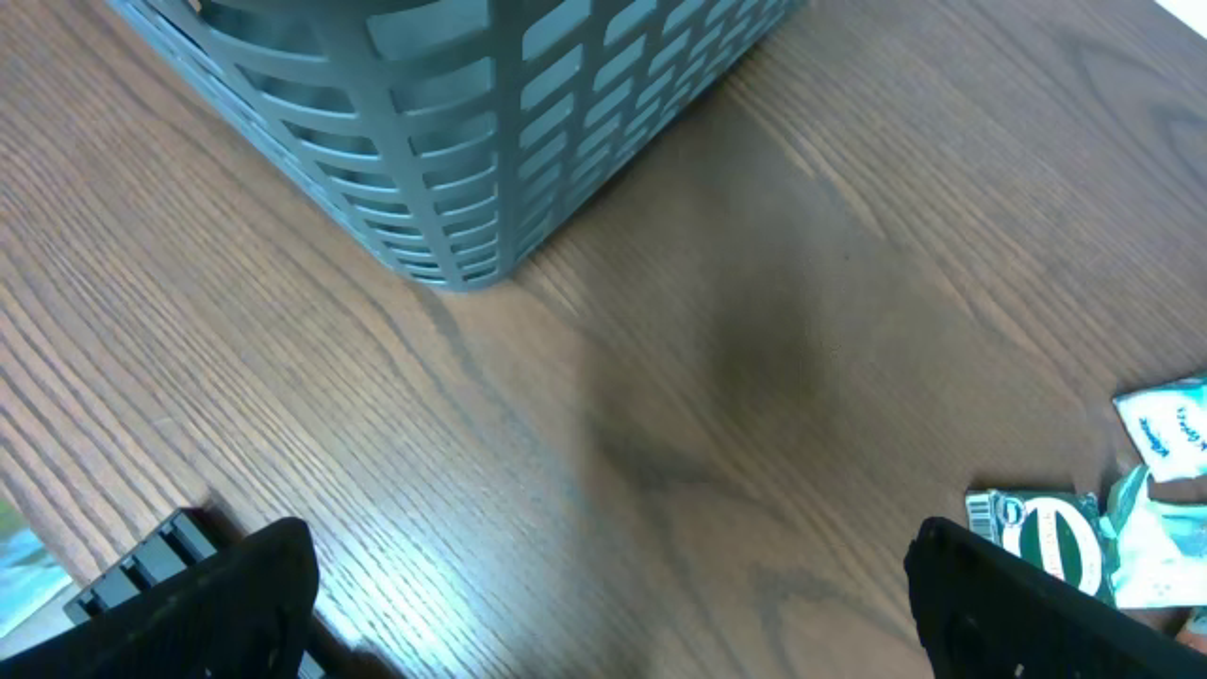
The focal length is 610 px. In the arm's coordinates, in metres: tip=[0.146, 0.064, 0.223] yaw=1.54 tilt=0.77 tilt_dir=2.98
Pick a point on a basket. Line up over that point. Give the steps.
Basket: at (446, 114)
Spot straight below the gripper: (544, 541)
Offset right in the picture ≈ -0.039 m
Offset up in the picture ≈ 0.113 m
Picture right, in the arm's axes = (cos(yaw), sin(yaw)) = (cos(1.54), sin(1.54)) = (0.031, 1.000)
Picture up, in the arm's axes = (-sin(yaw), cos(yaw)) = (-1.000, 0.031)
Move = offset right · picture right + offset up · picture up = -0.039 · (0.031, 1.000) + 0.113 · (-1.000, 0.031) = (-0.114, -0.035) m
Target = tip + move = (0.146, 0.064) + (-0.114, -0.035) = (0.032, 0.029) m
Length of the move = √((-0.114)² + (-0.035)²) = 0.119 m
Lined up before the move (within 0.02 m)? 0.119 ≥ 0.02, so no
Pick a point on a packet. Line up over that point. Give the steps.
Packet: at (1041, 525)
Spot straight below the gripper: (544, 541)
Offset right in the picture ≈ 0.266 m
Offset up in the picture ≈ 0.011 m
Picture right, in the arm's axes = (cos(yaw), sin(yaw)) = (cos(1.54), sin(1.54)) = (0.031, 1.000)
Picture up, in the arm's axes = (-sin(yaw), cos(yaw)) = (-1.000, 0.031)
Move = offset right · picture right + offset up · picture up = 0.266 · (0.031, 1.000) + 0.011 · (-1.000, 0.031) = (-0.003, 0.266) m
Target = tip + move = (0.146, 0.064) + (-0.003, 0.266) = (0.143, 0.330) m
Length of the move = √((-0.003)² + 0.266²) = 0.266 m
Lined up before the move (within 0.02 m)? 0.266 ≥ 0.02, so no
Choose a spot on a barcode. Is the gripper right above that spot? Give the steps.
Barcode: at (977, 502)
Spot straight below the gripper: (544, 541)
Offset right in the picture ≈ 0.243 m
Offset up in the picture ≈ 0.024 m
Picture right, in the arm's axes = (cos(yaw), sin(yaw)) = (cos(1.54), sin(1.54)) = (0.031, 1.000)
Picture up, in the arm's axes = (-sin(yaw), cos(yaw)) = (-1.000, 0.031)
Move = offset right · picture right + offset up · picture up = 0.243 · (0.031, 1.000) + 0.024 · (-1.000, 0.031) = (-0.016, 0.244) m
Target = tip + move = (0.146, 0.064) + (-0.016, 0.244) = (0.130, 0.308) m
Length of the move = √((-0.016)² + 0.244²) = 0.245 m
Lined up (within 0.02 m)? 0.245 ≥ 0.02, so no
